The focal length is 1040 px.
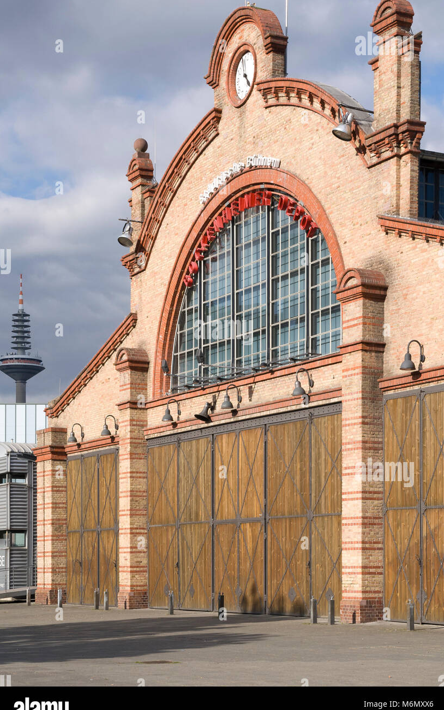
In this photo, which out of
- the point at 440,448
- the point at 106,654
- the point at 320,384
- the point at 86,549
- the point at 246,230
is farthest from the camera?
the point at 86,549

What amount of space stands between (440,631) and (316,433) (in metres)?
6.51

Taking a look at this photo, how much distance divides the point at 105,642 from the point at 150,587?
44.0 feet

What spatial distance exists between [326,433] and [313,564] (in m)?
3.24

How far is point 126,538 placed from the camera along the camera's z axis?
33.9 meters

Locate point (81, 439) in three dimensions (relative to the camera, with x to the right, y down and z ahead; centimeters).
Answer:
(-526, 316, 3907)

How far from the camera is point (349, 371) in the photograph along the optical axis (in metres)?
24.2

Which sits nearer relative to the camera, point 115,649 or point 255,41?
point 115,649

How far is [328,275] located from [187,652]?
39.5 feet

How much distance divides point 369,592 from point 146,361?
13.7 meters

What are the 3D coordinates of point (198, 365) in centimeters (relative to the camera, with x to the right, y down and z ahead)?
(-73, 32, 3263)

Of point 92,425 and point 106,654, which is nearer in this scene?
point 106,654

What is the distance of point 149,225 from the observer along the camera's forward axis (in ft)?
117

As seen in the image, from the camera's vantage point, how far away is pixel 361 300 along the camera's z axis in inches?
943

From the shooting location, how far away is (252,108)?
30.1 metres

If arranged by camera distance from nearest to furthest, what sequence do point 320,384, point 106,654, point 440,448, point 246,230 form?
1. point 106,654
2. point 440,448
3. point 320,384
4. point 246,230

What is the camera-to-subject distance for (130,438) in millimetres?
34283

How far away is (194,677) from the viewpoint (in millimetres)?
13801

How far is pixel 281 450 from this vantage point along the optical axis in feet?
89.2

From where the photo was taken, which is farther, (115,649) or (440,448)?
(440,448)

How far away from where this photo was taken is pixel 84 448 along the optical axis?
38.6 metres

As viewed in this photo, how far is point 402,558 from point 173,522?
35.9 feet

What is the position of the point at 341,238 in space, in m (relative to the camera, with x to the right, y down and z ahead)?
(2.97, -2.88, 25.89)
